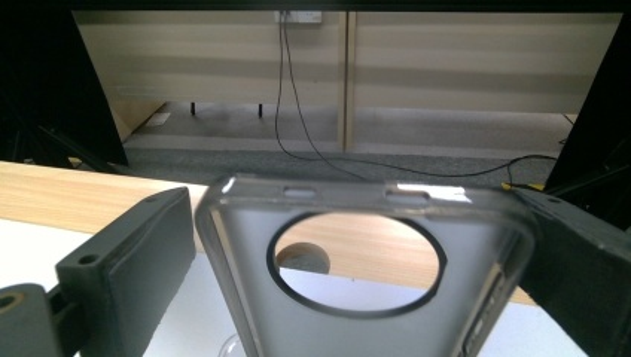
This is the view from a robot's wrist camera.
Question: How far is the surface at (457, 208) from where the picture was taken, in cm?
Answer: Close to 6.4 cm.

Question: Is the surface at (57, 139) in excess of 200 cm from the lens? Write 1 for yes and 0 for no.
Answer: 0

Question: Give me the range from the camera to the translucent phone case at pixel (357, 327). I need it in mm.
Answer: I'd estimate 92 mm.

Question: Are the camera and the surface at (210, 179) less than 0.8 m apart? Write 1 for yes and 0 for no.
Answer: 0

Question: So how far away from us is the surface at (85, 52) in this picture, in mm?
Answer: Roughly 1024 mm.

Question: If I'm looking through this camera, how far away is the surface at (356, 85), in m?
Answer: Somewhere near 1.328 m.

